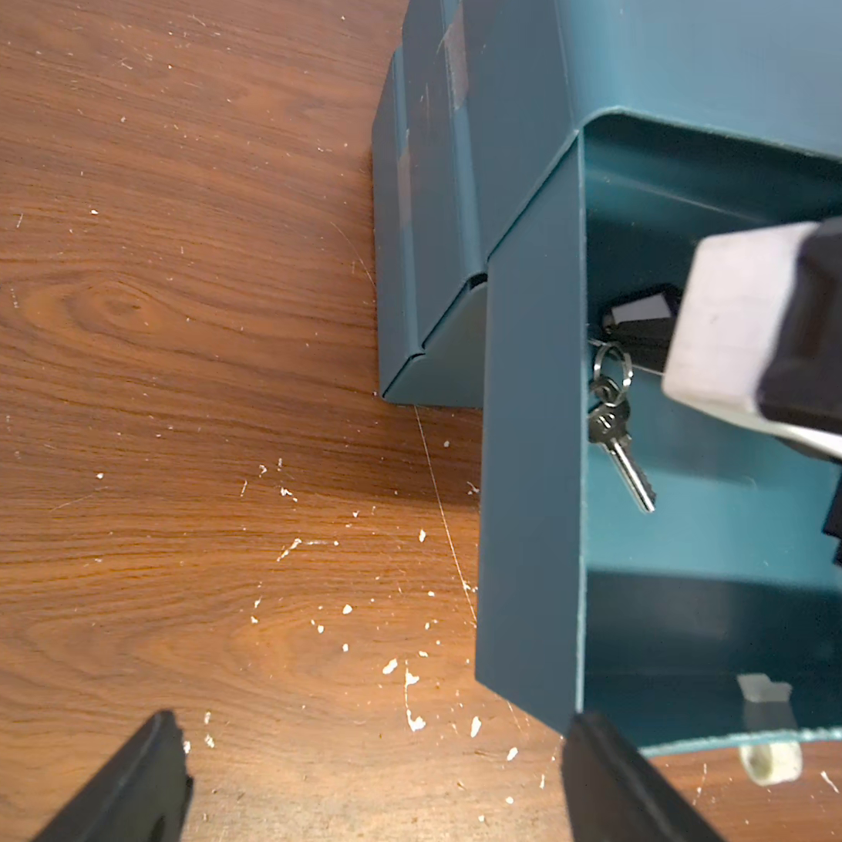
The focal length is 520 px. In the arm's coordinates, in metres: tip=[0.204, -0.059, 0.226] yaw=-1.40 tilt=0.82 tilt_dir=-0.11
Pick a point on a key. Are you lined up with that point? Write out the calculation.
Key: pixel (610, 417)
Spot straight below the gripper: (263, 641)
Offset right in the image ≈ 0.113 m
Offset up in the image ≈ 0.082 m
Image right, in the arm's axes = (cos(yaw), sin(yaw)) = (cos(-1.40), sin(-1.40)) = (0.170, -0.985)
Image up, in the arm's axes = (-sin(yaw), cos(yaw)) = (0.985, 0.170)
Move = offset right * image right + offset up * image up = 0.113 * (0.170, -0.985) + 0.082 * (0.985, 0.170) = (0.100, -0.097) m
Target = tip + move = (0.204, -0.059) + (0.100, -0.097) = (0.304, -0.156) m
Length of the move = sqrt(0.100^2 + (-0.097)^2) = 0.139 m
Lined up (within 0.02 m)? 0.139 >= 0.02, so no
